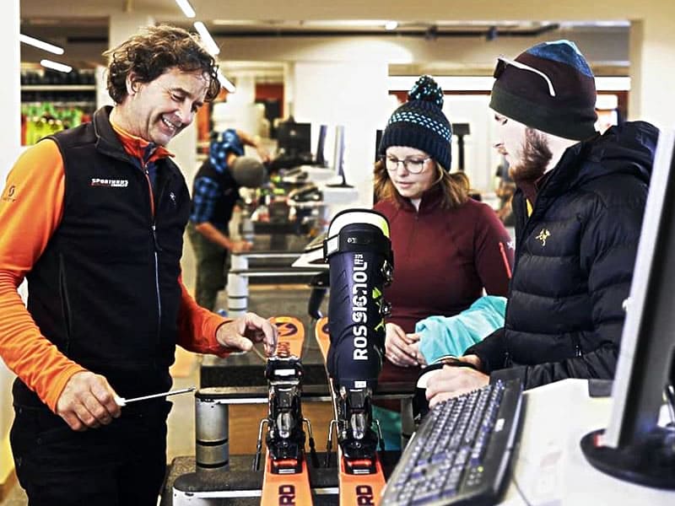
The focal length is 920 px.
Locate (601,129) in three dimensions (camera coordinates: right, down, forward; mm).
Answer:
(499, -234, 1748)

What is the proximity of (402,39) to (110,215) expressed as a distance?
846 cm

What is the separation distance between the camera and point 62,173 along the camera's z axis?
1772 mm

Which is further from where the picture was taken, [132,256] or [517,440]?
[132,256]

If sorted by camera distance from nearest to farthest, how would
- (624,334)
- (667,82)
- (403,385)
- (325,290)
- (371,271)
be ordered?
1. (624,334)
2. (371,271)
3. (403,385)
4. (325,290)
5. (667,82)

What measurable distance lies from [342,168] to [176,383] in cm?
208

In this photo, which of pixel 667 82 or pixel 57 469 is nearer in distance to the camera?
pixel 57 469

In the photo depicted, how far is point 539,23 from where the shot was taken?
8109 millimetres

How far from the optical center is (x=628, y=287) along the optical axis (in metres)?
1.38

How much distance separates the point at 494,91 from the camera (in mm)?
1689

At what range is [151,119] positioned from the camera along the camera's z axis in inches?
73.5

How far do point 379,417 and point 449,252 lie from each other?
479 mm

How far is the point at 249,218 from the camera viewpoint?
7.84 meters

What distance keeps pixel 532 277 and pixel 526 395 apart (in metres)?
0.40

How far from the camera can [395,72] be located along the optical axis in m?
2.79

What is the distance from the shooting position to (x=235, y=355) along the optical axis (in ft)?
10.6

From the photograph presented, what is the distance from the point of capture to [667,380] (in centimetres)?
100

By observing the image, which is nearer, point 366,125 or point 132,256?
point 132,256

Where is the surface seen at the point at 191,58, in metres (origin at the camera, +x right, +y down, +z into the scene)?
(-0.30, -0.40, 1.88)

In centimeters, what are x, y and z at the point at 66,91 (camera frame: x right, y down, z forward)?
(-275, -164, 934)

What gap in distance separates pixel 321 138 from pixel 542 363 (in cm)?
452

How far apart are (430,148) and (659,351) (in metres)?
1.58

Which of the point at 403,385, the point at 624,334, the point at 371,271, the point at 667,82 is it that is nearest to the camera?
the point at 624,334
